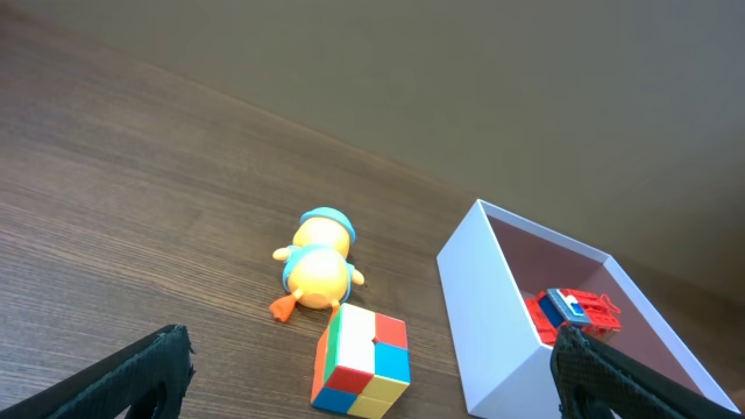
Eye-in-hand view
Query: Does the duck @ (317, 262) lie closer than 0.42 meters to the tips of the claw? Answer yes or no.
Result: Yes
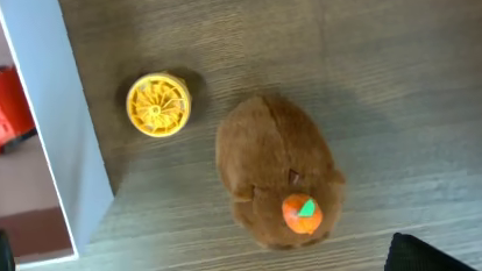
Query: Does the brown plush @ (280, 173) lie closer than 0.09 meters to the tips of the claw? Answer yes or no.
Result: No
